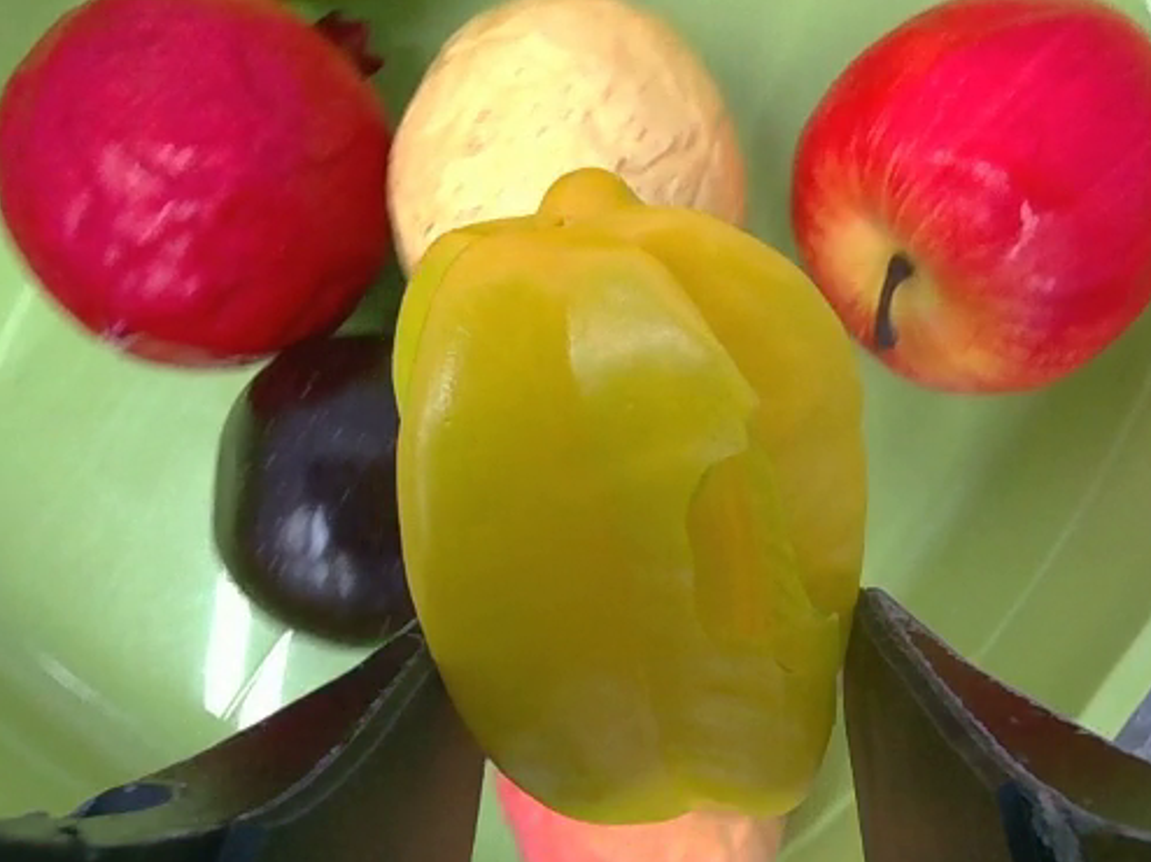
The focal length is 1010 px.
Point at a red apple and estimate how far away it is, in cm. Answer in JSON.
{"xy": [993, 161], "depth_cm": 18.0}
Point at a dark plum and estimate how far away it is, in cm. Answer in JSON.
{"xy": [308, 523], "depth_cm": 18.7}
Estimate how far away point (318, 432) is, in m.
0.186
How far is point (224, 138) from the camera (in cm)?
17.4
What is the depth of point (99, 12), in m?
0.174
